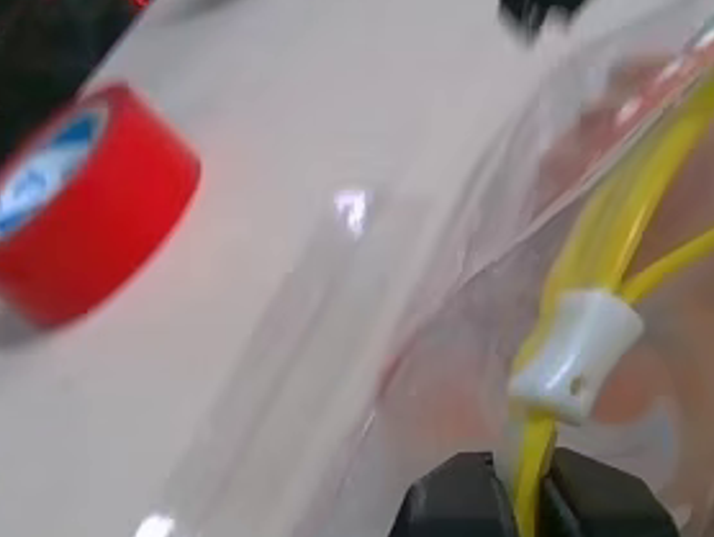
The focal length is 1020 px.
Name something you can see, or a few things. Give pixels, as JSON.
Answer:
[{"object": "clear plastic bag", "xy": [458, 386]}]

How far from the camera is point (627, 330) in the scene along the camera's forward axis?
8.8cm

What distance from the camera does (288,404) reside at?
285 millimetres

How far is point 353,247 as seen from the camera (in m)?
0.322

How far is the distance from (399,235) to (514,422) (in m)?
0.221

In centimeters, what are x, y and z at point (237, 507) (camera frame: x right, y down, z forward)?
(-3.2, 6.4, 26.7)

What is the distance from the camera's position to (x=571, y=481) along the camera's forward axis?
0.082 metres

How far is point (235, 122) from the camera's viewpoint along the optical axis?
1.564ft

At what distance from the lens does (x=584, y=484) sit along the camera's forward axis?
0.267 feet

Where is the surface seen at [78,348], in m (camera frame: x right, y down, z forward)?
(-0.114, 0.034, 0.423)

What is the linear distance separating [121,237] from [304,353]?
0.161m

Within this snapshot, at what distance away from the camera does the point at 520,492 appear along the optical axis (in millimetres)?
85

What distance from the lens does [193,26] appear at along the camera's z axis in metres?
0.630

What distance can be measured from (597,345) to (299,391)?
0.205 metres

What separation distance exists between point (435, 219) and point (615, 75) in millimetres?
64
